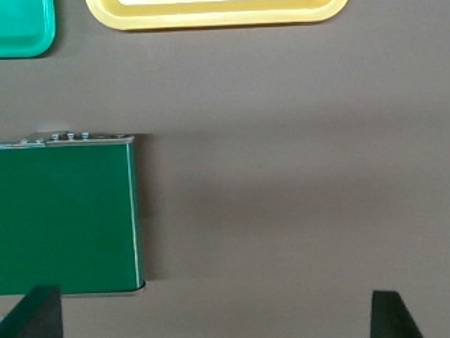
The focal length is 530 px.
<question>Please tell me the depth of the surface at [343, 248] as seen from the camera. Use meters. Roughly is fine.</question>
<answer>0.59</answer>
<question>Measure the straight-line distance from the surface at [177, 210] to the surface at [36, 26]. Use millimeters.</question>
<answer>246</answer>
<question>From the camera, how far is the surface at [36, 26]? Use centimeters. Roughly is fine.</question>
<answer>55</answer>
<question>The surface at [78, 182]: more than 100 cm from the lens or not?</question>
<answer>no</answer>
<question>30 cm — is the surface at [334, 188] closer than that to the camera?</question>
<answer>no</answer>
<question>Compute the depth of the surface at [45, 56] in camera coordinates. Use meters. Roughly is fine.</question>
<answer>0.56</answer>
